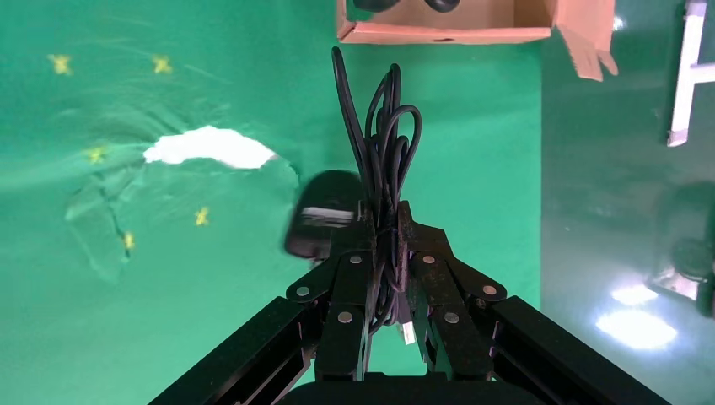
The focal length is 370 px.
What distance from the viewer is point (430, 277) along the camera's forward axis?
4.18 inches

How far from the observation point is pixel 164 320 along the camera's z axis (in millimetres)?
334

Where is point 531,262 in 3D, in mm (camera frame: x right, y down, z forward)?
(201, 66, 429)

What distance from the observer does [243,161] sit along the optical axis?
322 mm

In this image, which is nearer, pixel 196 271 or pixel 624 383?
pixel 624 383

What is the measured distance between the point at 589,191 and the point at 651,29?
0.613 feet

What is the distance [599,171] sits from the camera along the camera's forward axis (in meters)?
0.427

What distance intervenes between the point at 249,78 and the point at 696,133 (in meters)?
0.532

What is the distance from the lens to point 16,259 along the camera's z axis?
29.4 cm

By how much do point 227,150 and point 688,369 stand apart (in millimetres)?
724

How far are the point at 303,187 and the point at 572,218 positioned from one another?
317 mm

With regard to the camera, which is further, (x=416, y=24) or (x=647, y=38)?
(x=647, y=38)

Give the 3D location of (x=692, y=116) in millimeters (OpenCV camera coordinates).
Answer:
(408, -110, 447)

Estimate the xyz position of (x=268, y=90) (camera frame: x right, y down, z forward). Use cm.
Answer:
(-7.9, -9.9, 31.5)

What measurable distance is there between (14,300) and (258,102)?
25.8 cm

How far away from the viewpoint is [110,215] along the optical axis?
11.98 inches

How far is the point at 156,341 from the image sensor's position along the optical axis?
33.6 cm

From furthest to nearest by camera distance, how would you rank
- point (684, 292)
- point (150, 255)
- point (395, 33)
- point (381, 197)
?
point (684, 292) → point (150, 255) → point (395, 33) → point (381, 197)

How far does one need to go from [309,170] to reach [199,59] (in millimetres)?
128

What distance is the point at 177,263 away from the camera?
1.071 ft

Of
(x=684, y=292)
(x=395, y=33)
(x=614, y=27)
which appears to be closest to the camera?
(x=395, y=33)

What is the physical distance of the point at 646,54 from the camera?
409mm

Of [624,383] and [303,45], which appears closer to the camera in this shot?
[624,383]
